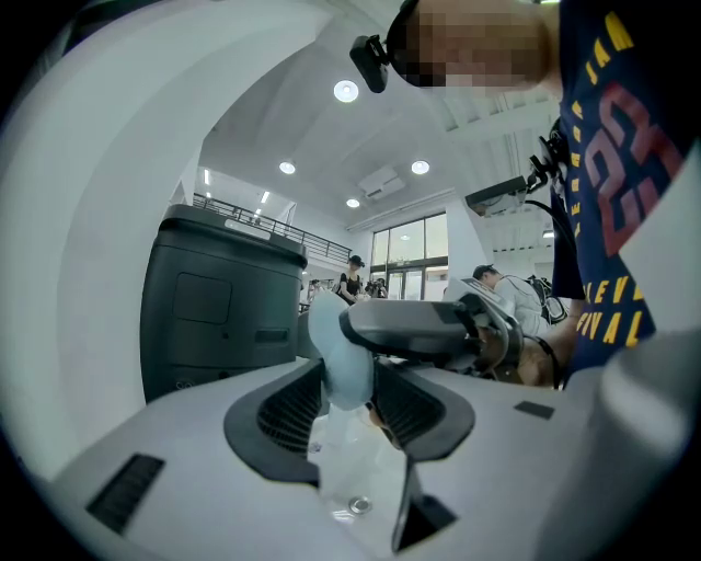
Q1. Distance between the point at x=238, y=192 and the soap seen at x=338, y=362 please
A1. 5.92 m.

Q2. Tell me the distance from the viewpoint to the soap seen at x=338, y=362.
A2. 0.10 m.

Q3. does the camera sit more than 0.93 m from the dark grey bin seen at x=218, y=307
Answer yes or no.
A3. No.

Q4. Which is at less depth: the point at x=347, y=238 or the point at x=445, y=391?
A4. The point at x=445, y=391.

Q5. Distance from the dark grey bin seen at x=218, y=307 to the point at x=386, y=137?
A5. 4.45 m.

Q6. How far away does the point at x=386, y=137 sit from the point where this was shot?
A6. 3.08 m.

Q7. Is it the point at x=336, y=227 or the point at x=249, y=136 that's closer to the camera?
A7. The point at x=249, y=136.

